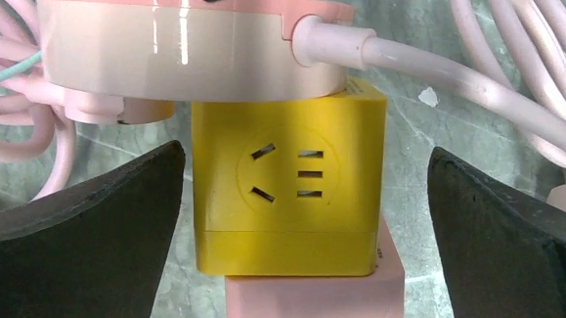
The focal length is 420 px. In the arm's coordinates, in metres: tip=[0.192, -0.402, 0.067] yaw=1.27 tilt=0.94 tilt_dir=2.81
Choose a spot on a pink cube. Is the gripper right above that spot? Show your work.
Pink cube: at (283, 305)
Spot straight below the gripper: (306, 152)
Offset right in the picture ≈ -0.007 m
Offset up in the picture ≈ -0.043 m
Picture right, in the arm's axes = (cos(yaw), sin(yaw)) = (cos(1.27), sin(1.27)) = (0.296, 0.955)
Picture up, in the arm's axes = (-sin(yaw), cos(yaw)) = (-0.955, 0.296)
Move = offset right * picture right + offset up * picture up = -0.007 * (0.296, 0.955) + (-0.043) * (-0.955, 0.296) = (0.039, -0.019) m
Goal = tip + move = (0.192, -0.402) + (0.039, -0.019) = (0.231, -0.421) m
Length of the move = sqrt(0.039^2 + (-0.019)^2) = 0.043 m
Lined up (within 0.02 m)? 0.043 >= 0.02, so no
